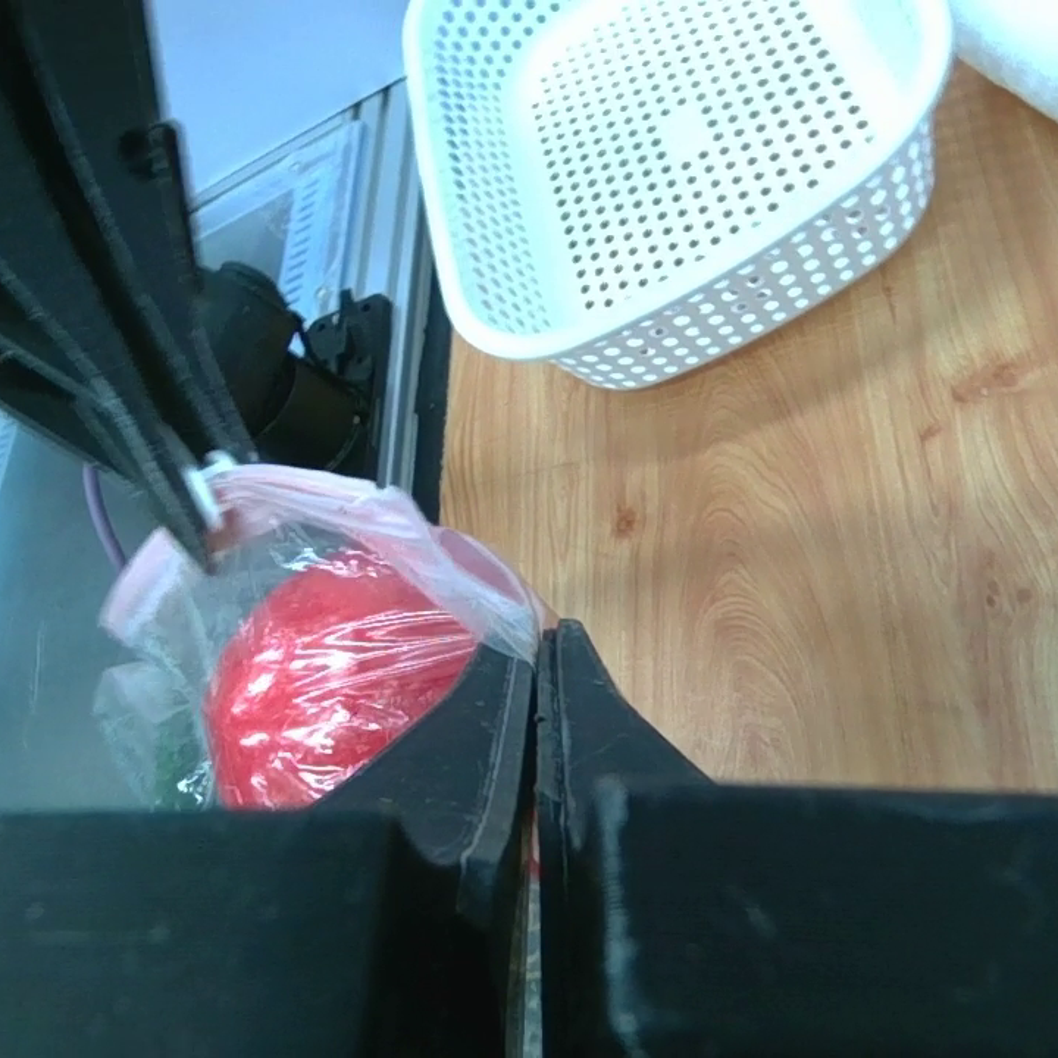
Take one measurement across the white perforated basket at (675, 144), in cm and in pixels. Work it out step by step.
Actual span: about 24.4 cm
Opposite edges: (425, 194), (929, 194)
Span in the image = 929 - 425 = 504 px
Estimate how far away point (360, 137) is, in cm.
72.6
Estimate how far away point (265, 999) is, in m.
0.030
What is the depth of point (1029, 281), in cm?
38.8
